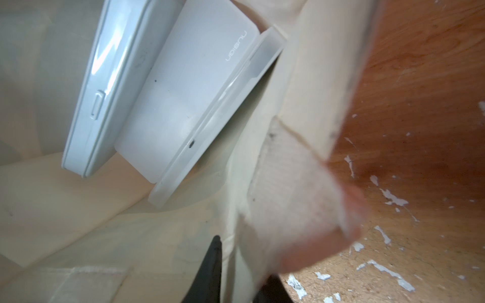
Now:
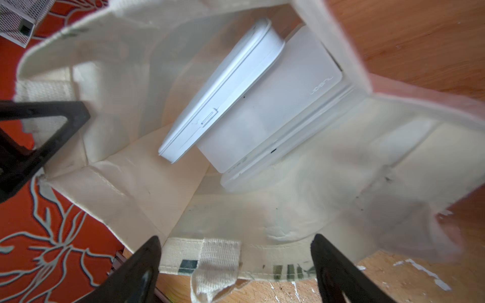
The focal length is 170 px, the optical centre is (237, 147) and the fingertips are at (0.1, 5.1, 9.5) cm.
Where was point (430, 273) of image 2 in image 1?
[392, 274]
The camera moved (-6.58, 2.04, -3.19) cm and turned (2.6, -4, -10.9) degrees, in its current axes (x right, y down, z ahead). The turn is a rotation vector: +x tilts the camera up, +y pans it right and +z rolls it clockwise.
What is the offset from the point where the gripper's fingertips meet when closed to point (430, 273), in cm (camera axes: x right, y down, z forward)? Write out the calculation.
Match in image 1: (392, 274)
Lens distortion: small
Without the rotation = (392, 274) rotated by (-2.6, 4, 10.9) degrees = (391, 327)
Parallax in y = 327 - 273 = 54 px
Pixels from centre = 327 - 147 = 180 px
Depth = (focal length · move down - pixels from centre · move ahead) / parallax = (170 · 2.04 - 180 · (-3.19)) / 54 = (346.8 - (-574.2)) / 54 = 921 / 54 = 17.1 cm
Right of the camera ≈ 19.5 cm
Down from the camera ≈ 11.9 cm
Offset = (right, down, depth) - fingertips = (19.5, 11.9, 17.1) - (0.1, 5.1, 9.5) = (19.4, 6.8, 7.6) cm
Would the fingertips close on that exact spot? no
